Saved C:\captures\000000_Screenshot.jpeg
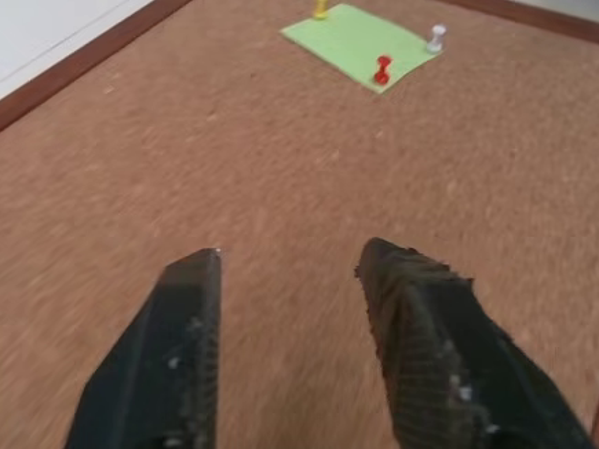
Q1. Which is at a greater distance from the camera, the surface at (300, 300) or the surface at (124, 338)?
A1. The surface at (300, 300)

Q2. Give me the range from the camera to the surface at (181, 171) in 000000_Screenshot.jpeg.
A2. Approx. 226 mm

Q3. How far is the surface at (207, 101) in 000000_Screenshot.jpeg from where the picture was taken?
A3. Approx. 257 mm

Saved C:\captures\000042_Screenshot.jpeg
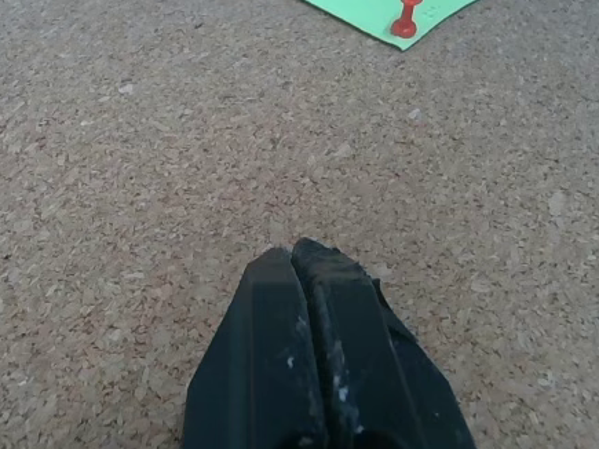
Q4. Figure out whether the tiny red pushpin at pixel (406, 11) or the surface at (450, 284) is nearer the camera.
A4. The surface at (450, 284)

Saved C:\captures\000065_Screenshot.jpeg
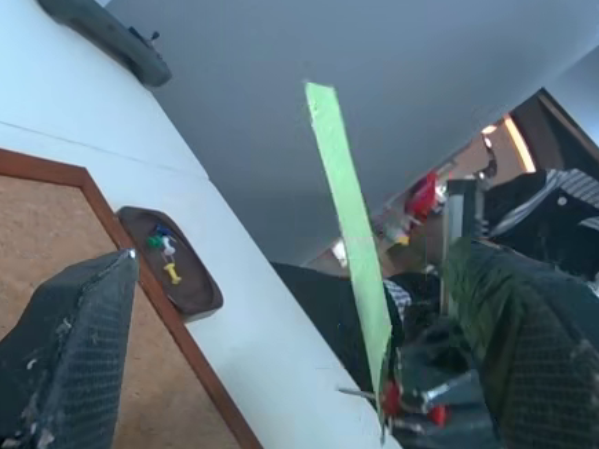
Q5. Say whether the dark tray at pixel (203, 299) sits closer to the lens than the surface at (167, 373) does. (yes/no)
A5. No

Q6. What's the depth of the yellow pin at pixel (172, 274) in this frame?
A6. Approx. 364 mm

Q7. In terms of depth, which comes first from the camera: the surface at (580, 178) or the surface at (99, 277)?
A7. The surface at (99, 277)

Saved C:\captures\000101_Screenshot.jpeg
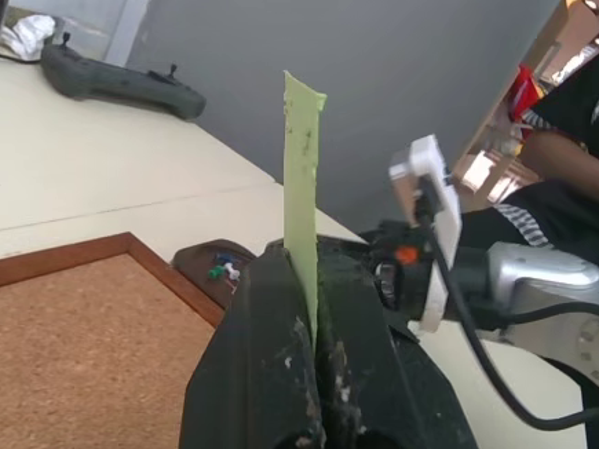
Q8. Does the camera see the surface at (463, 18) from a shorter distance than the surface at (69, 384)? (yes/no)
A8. No

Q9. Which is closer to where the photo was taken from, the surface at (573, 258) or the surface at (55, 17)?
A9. The surface at (573, 258)

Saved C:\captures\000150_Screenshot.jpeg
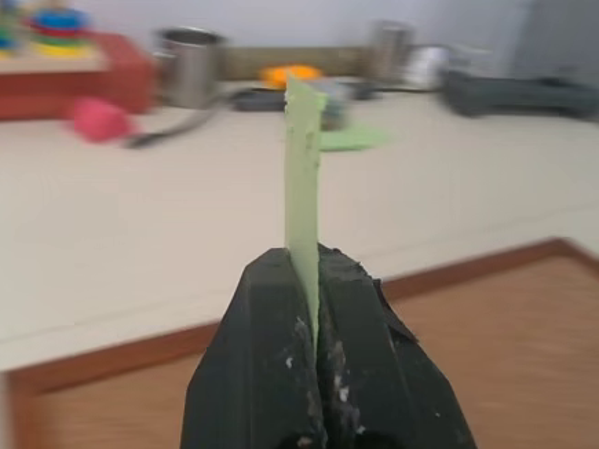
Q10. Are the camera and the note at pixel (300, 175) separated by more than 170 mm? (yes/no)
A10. No

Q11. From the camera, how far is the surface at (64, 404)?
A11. Approx. 233 mm

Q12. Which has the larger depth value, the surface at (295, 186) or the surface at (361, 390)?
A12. The surface at (295, 186)

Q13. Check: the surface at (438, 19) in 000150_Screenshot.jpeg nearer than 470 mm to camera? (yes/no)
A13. No

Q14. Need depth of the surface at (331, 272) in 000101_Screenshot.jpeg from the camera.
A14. Approx. 79 mm

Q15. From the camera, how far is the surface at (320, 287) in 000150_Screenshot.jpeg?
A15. Approx. 76 mm

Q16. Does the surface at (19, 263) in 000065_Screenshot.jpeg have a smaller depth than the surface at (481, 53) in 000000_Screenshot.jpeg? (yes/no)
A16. Yes

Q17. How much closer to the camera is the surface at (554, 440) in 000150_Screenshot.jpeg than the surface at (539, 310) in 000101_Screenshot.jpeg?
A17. 62 mm

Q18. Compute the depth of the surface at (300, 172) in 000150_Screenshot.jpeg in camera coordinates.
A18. Approx. 84 mm

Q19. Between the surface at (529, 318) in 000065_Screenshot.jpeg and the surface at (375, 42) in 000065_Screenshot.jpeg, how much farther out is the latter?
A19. Approx. 766 mm

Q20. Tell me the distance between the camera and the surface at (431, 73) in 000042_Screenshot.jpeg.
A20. Approx. 157 mm

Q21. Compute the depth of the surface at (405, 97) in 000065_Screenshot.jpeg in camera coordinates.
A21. Approx. 916 mm

